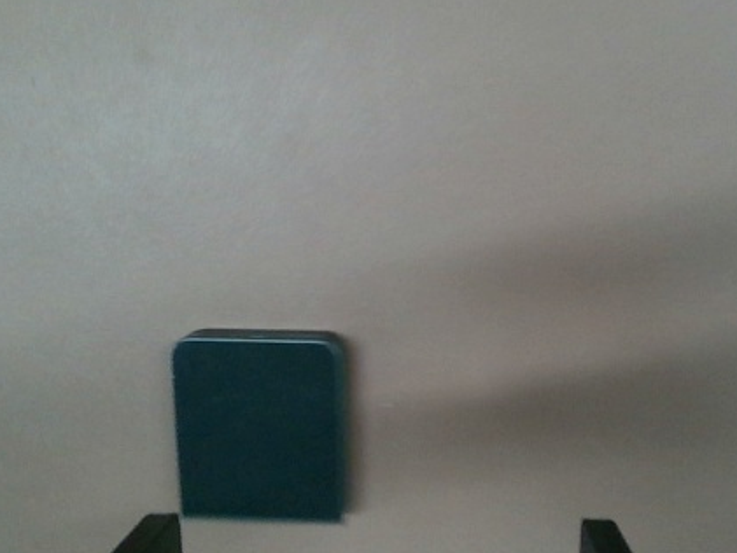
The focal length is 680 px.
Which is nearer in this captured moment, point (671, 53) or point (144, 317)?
point (671, 53)

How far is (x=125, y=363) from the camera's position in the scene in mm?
306

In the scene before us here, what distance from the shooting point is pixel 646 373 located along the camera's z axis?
0.278 m

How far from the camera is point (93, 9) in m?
0.287

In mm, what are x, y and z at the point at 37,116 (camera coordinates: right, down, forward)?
(-137, -67, 296)

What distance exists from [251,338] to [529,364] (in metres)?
0.117

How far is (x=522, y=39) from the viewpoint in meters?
0.268

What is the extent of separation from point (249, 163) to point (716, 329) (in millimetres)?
208

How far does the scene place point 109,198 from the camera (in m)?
0.297

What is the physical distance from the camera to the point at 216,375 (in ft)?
0.927

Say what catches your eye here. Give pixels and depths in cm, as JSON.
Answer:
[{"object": "phone", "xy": [261, 424], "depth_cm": 28.4}]

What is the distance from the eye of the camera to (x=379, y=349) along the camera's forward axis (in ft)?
0.957

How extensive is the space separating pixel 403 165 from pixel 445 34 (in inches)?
2.16

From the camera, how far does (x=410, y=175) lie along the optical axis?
0.281 metres

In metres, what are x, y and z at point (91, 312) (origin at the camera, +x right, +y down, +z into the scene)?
(-0.119, 0.016, 0.305)

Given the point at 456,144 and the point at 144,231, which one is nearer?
the point at 456,144

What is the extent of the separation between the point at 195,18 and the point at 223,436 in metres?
0.172

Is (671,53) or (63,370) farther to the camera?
(63,370)
